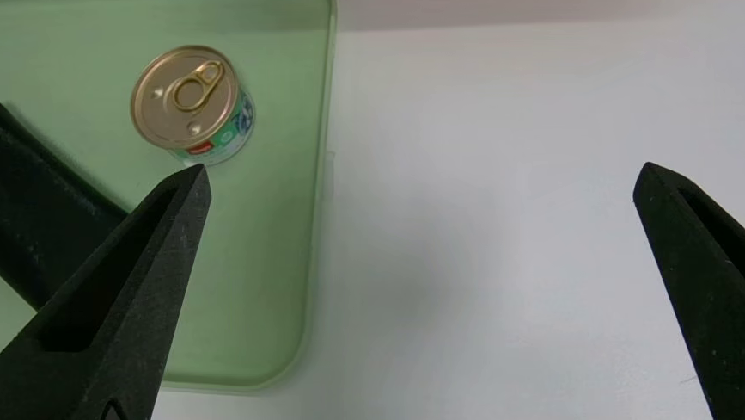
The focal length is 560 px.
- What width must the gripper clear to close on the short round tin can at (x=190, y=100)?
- 0.063 m.
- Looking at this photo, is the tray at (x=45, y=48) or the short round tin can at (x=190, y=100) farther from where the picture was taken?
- The tray.
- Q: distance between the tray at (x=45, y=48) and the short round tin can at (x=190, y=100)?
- 0.156 m.
